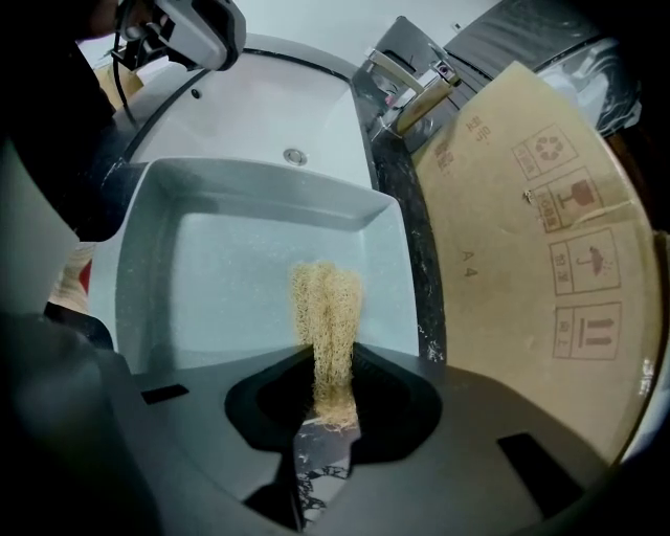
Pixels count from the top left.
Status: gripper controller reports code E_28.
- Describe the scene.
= A gripper holds a tan, fibrous loofah-like piece over a pale rectangular basin. Behind it is a white sink with a drain and a faucet, set in a dark countertop. A cardboard sheet with printed handling symbols stands on the right, and part of another device shows at the upper left.
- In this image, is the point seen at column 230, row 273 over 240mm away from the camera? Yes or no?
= No.
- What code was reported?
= E_28
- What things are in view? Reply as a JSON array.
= ["gripper", "tan fibrous scrubber", "pale rectangular basin", "white sink", "drain", "faucet", "dark countertop", "printed cardboard"]
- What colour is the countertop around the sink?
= Black
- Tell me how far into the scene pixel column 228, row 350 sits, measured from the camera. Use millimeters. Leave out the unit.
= 93
